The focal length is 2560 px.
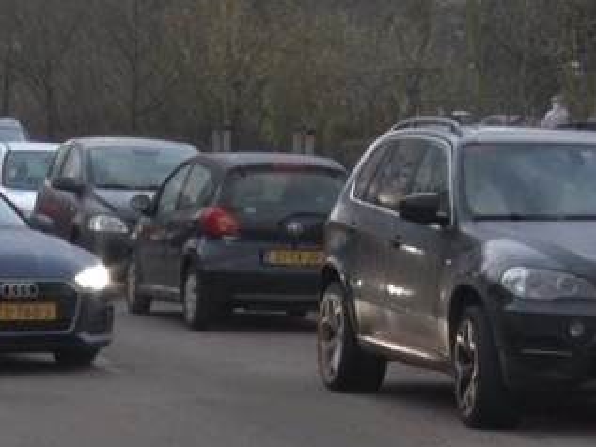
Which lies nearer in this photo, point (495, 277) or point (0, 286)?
point (495, 277)

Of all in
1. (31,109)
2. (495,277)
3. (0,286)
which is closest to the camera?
(495,277)

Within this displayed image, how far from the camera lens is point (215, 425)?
15.5 metres

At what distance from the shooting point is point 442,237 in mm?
15920

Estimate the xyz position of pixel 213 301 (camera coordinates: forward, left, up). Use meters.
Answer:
(22.53, 0.75, -0.69)

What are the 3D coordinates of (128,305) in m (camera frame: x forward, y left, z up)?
(25.71, 1.70, -0.82)

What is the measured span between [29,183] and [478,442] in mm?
16549

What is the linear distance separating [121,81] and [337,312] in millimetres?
29067

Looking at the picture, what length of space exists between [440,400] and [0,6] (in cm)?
3221

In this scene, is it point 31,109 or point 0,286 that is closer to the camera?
point 0,286

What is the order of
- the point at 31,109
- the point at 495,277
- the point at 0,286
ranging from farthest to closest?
1. the point at 31,109
2. the point at 0,286
3. the point at 495,277

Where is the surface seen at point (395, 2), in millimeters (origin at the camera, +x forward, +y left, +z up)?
(49919, -1913, 4321)

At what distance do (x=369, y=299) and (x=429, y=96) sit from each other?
23756 millimetres

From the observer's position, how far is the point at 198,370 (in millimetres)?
19055

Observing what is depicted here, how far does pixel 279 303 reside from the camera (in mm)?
22679

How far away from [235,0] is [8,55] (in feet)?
26.7

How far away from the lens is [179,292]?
76.3 ft

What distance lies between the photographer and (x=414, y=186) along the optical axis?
1674 centimetres

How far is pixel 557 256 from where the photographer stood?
594 inches

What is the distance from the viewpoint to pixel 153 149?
27951 millimetres

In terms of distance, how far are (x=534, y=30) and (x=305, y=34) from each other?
3.69m

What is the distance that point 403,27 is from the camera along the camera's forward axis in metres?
44.2

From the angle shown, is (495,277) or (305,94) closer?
(495,277)
